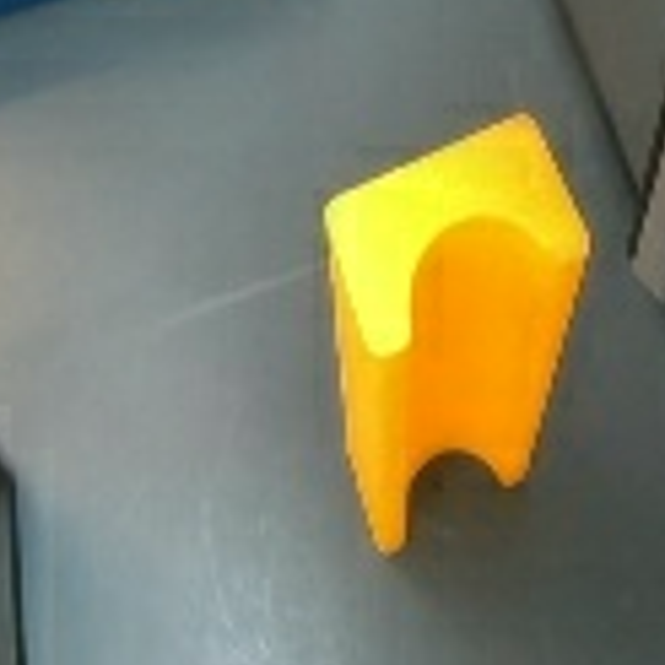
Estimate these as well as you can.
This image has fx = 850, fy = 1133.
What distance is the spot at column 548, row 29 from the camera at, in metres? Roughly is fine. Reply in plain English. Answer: In camera coordinates, the spot at column 548, row 29 has a depth of 0.31 m.
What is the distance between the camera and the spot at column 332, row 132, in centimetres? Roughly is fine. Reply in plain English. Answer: The spot at column 332, row 132 is at a depth of 30 cm.
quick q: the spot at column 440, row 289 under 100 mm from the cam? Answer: no
